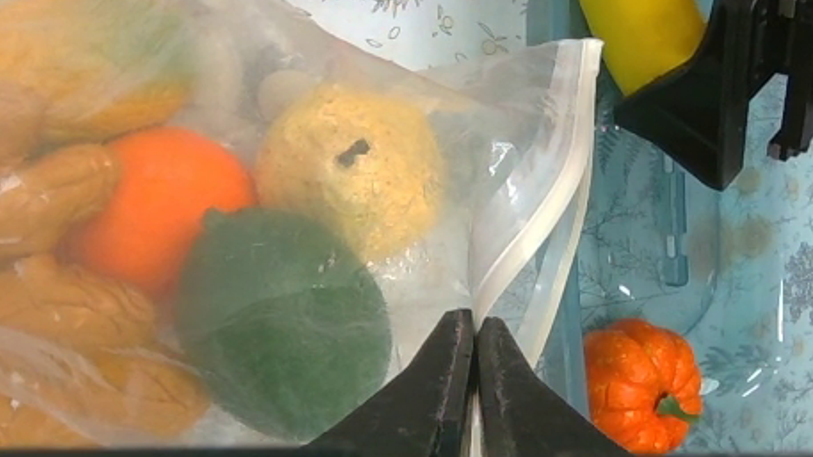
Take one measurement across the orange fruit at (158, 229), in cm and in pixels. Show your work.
Actual size ~ 5.8 cm
Edge pixels: (135, 285), (199, 134)
Apparent size = sqrt((199 - 135)**2 + (285 - 134)**2) = 164 px
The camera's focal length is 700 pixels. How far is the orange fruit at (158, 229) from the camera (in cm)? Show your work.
Distance = focal length * actual size / apparent size = 700 * 5.8 / 164 = 24.8 cm
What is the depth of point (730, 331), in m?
0.475
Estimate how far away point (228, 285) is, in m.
0.218
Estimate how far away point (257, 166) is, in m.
0.245
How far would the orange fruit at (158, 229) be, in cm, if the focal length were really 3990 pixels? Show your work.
Distance = focal length * actual size / apparent size = 3990 * 5.8 / 164 = 141.1 cm
